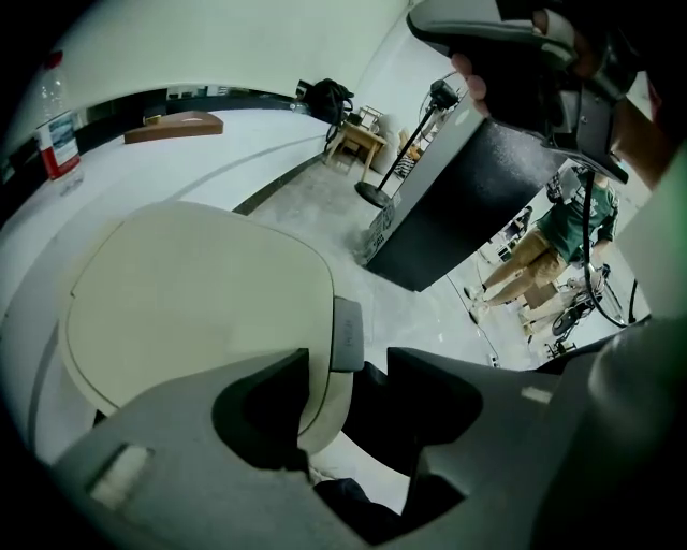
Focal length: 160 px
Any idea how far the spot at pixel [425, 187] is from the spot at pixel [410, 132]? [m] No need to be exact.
2.42 m

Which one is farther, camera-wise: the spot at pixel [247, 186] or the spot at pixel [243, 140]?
the spot at pixel [247, 186]

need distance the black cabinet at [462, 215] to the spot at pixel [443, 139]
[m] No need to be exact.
0.33 m

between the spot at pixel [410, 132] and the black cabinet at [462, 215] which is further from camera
the spot at pixel [410, 132]

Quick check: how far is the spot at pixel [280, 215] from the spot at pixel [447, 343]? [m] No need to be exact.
1.11 m

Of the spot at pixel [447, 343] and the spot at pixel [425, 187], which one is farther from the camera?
the spot at pixel [447, 343]

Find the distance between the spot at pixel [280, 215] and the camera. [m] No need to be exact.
0.77 m

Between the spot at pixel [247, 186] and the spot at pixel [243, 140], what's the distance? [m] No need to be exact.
0.21 m

